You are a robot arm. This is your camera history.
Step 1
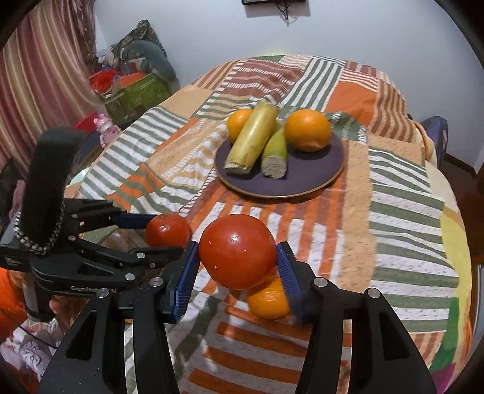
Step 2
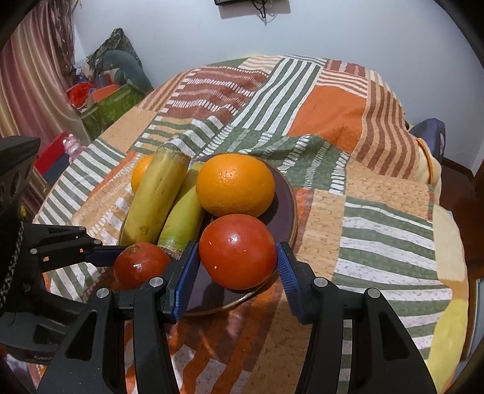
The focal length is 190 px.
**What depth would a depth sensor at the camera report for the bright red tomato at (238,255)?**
98 mm

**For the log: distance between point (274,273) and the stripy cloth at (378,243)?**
101 mm

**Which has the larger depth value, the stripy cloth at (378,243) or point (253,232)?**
the stripy cloth at (378,243)

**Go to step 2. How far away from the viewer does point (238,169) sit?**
140 mm

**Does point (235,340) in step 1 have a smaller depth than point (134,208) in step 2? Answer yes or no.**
yes

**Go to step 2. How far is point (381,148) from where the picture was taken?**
213 mm

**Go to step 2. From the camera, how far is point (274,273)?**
131 mm

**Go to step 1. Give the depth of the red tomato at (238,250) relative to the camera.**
99 mm

